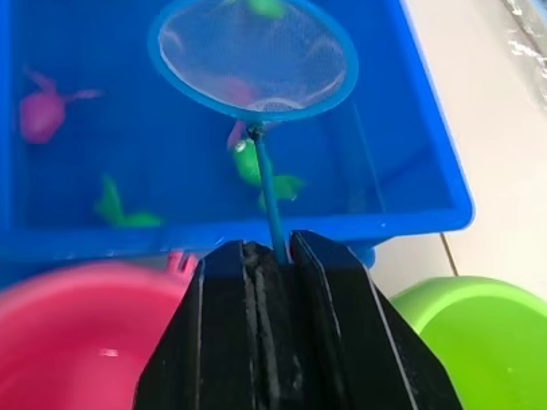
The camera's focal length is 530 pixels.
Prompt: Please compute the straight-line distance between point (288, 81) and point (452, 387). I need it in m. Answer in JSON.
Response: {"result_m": 0.144}

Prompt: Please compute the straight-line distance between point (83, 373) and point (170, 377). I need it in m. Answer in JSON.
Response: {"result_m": 0.153}

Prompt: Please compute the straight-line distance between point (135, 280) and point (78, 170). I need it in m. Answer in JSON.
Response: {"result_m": 0.093}

